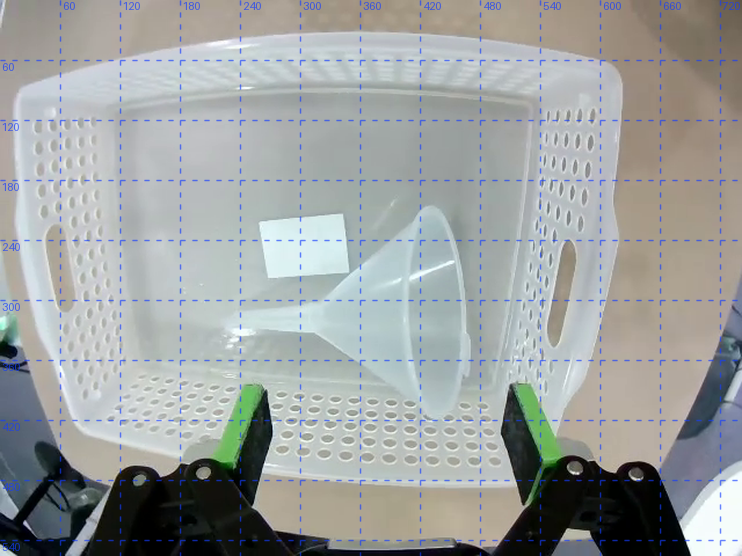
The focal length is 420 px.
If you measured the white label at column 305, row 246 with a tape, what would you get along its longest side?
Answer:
50 mm.
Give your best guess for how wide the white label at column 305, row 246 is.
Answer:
35 mm.
